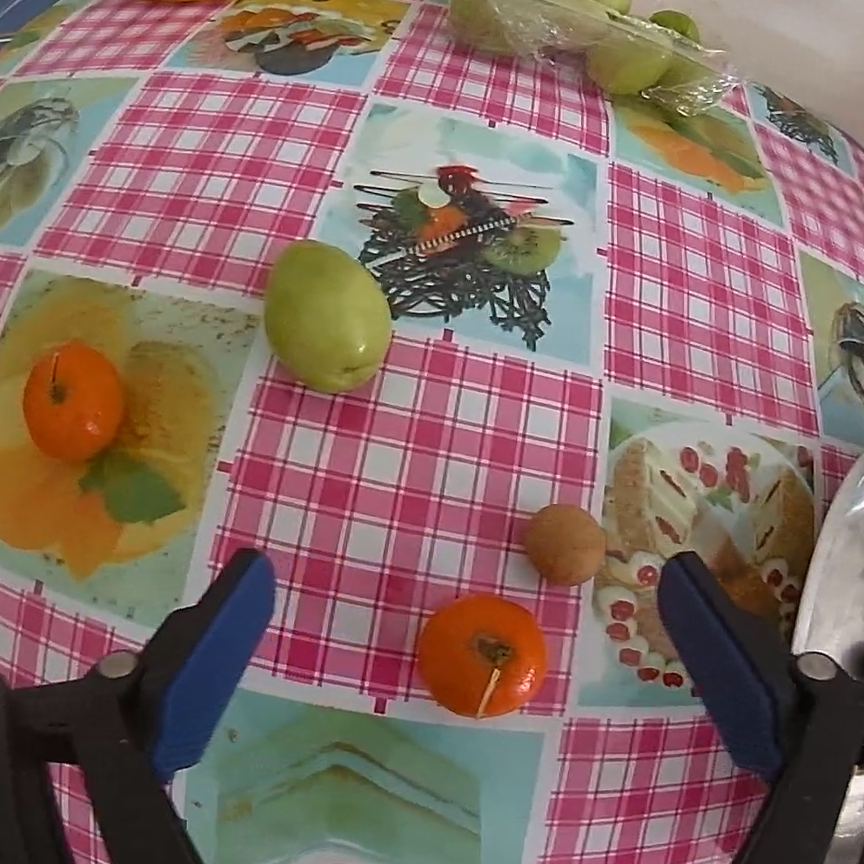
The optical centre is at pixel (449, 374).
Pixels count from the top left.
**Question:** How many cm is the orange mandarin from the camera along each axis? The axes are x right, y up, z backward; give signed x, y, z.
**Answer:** (0.6, -6.5, -12.9)

